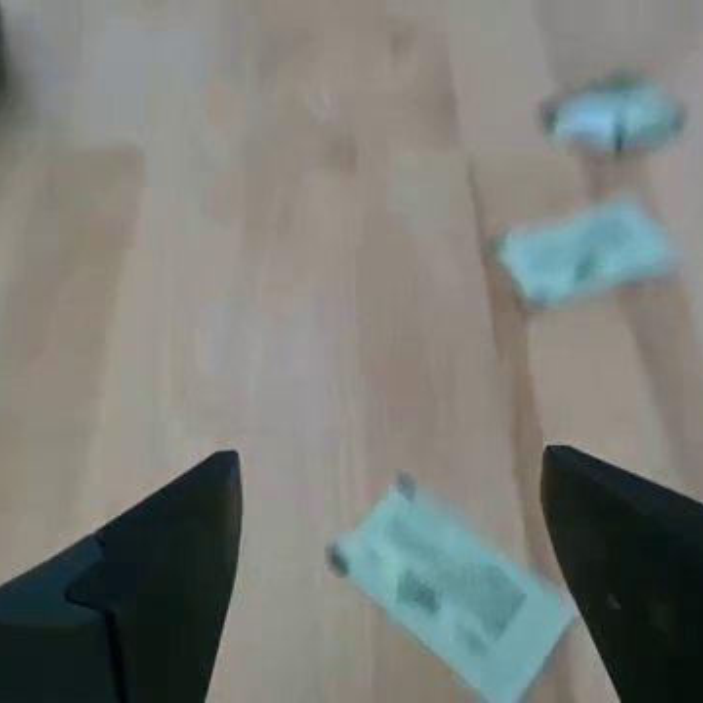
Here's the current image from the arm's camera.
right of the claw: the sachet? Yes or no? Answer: yes
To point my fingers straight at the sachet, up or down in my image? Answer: down
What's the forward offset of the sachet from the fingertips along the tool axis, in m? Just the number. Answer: 0.049
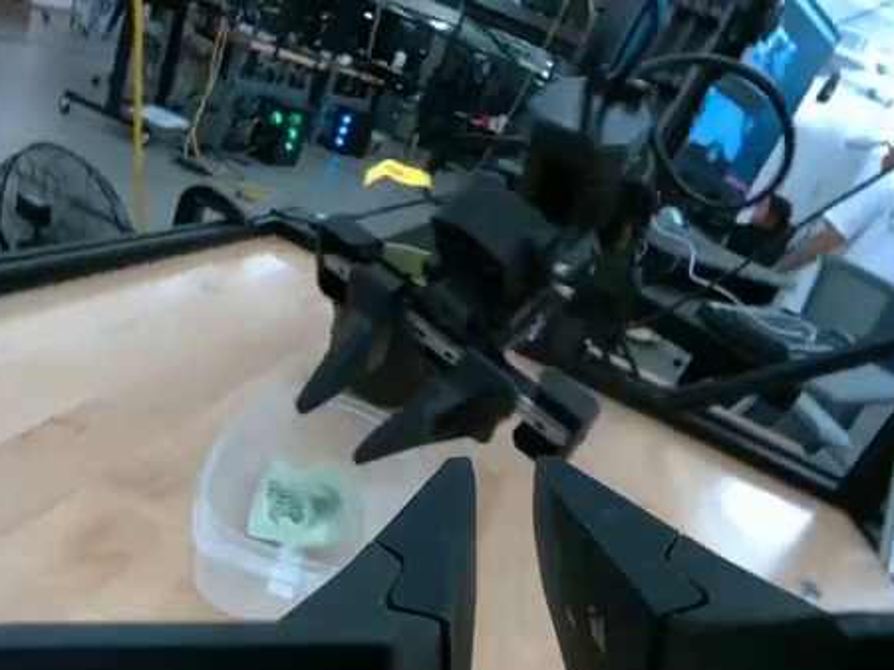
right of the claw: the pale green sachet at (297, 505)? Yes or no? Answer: no
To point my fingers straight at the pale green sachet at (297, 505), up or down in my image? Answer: down
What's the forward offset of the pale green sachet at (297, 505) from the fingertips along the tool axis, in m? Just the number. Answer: 0.206
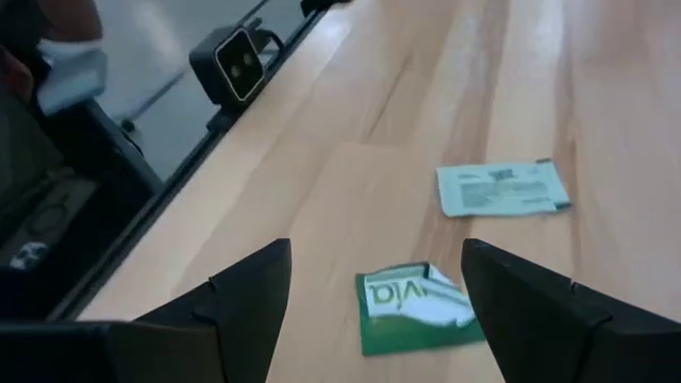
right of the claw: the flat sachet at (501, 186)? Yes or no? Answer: yes
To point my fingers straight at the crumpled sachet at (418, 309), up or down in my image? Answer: down
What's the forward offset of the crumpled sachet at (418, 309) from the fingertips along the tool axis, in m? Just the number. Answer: 0.029
